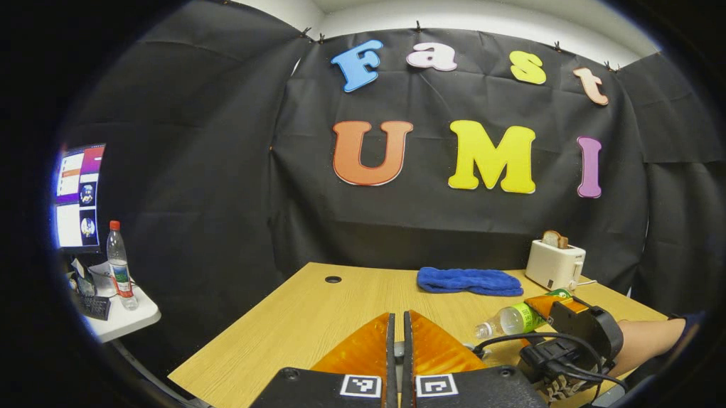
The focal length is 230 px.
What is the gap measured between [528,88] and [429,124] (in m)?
0.52

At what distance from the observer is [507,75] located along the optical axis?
0.70m

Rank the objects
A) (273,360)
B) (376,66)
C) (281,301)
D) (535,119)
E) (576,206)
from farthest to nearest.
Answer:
(376,66) → (535,119) → (576,206) → (281,301) → (273,360)

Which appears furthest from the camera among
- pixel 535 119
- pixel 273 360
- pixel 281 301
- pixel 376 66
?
pixel 376 66

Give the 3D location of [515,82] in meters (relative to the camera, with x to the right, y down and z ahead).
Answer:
(0.626, -0.631, 0.685)

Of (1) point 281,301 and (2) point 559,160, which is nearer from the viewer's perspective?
(1) point 281,301

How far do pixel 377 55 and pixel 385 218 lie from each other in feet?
2.87

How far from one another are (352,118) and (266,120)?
0.37m

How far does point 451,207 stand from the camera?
75.1 cm

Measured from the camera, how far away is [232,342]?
0.30 metres

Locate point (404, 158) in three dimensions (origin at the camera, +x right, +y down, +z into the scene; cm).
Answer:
(15.1, -19.5, 81.5)

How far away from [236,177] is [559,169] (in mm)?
1227

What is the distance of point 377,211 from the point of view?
0.81 m

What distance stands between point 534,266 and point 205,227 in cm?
114.3

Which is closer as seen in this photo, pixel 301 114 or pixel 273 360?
pixel 273 360

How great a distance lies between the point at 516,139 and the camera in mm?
687

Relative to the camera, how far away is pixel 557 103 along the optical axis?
2.021 ft

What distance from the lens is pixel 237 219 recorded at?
2.499 feet

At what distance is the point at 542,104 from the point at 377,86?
28.33 inches

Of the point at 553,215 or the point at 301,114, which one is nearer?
the point at 553,215

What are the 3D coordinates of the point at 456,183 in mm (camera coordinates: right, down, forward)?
(328, -87, 756)

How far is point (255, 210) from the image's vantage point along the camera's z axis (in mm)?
835

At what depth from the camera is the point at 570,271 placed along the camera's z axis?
429mm
